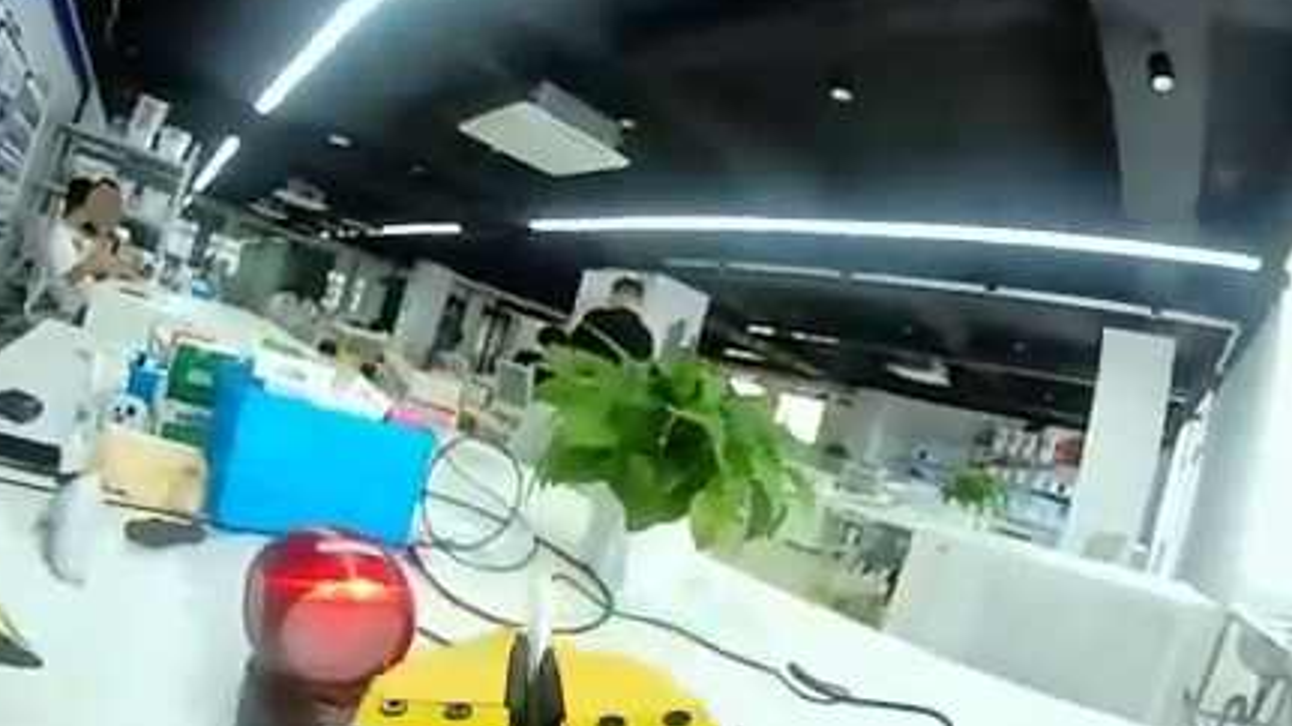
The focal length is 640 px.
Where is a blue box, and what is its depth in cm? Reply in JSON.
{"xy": [319, 466], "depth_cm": 58.8}
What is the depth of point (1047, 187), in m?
2.669
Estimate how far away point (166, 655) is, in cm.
31.1
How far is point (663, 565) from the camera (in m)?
0.752
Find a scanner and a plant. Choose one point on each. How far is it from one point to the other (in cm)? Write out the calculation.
Scanner: pixel (325, 616), depth ≈ 27.3 cm
Plant: pixel (672, 448), depth ≈ 70.7 cm
Offset in the image plane ≈ 23.9 cm
Depth offset = 70.7 − 27.3 = 43.4 cm
Straight-line distance = √(offset in the image plane² + depth offset²) = √(23.9² + 43.4²) = 49.5 cm
